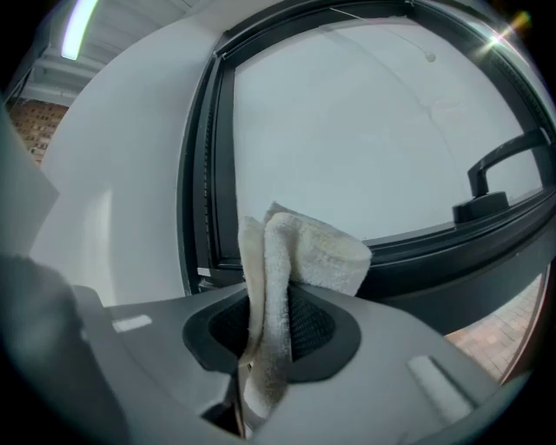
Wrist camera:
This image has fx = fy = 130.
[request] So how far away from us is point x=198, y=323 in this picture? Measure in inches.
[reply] 1.7 inches.
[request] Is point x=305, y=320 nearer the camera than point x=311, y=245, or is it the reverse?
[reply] Point x=305, y=320.
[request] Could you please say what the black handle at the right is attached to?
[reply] The black window frame
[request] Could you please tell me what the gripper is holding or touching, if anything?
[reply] The gripper is holding a white cloth.
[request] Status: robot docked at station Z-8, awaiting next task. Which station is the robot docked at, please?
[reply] Station Z-8
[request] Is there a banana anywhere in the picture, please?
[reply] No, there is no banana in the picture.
